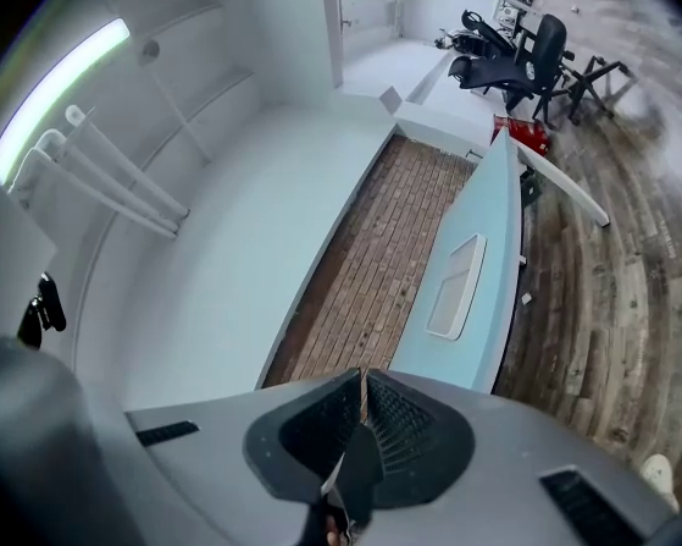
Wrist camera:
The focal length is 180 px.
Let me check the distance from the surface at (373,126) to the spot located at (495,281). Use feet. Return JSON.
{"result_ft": 6.1}
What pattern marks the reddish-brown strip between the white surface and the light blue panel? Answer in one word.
Brick
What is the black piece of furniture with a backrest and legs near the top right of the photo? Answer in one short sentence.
It is an office chair.
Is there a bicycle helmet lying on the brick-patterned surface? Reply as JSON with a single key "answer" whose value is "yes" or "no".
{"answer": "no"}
